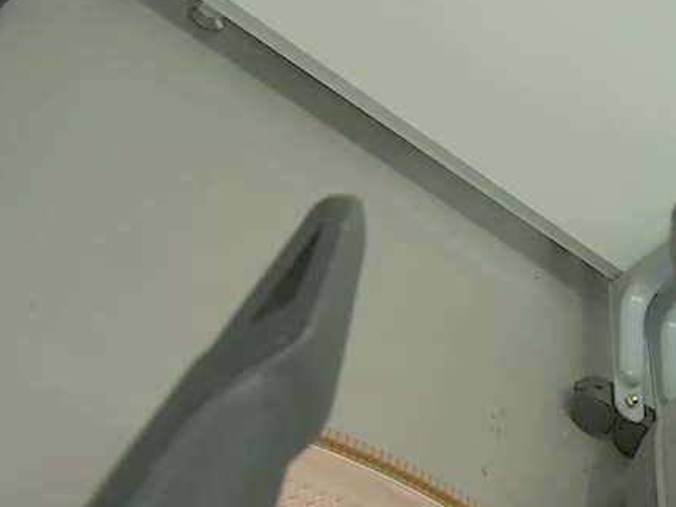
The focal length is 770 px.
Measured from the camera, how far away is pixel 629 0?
68.5 centimetres

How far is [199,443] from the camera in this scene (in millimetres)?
74

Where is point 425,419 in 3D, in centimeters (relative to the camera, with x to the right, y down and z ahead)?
(8.5, 15.7, 74.2)

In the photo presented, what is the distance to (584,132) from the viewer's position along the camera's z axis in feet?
2.621

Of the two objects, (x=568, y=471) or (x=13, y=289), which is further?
(x=568, y=471)

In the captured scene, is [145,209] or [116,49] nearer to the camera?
[145,209]

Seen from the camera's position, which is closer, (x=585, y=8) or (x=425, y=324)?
(x=585, y=8)

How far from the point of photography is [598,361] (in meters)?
0.919

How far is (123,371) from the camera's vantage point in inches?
24.70

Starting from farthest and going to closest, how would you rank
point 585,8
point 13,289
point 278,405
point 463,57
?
point 463,57
point 585,8
point 13,289
point 278,405

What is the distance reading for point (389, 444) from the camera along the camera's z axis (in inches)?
27.84

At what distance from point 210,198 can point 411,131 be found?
0.235m

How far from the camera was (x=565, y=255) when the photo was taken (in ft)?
3.298

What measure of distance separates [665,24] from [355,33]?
31.5cm

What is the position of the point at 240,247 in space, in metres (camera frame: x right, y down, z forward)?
(-0.086, -0.007, 0.743)

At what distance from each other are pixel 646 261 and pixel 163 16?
623mm

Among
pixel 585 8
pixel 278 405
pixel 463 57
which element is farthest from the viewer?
pixel 463 57

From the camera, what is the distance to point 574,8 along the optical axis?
0.706 metres

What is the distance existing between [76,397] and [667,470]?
1.649 ft

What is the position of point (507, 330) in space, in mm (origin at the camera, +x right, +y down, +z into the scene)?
(194, 89, 869)

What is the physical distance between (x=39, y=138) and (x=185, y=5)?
0.892 ft

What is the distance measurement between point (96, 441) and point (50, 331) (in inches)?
3.50

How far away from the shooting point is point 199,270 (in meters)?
0.707
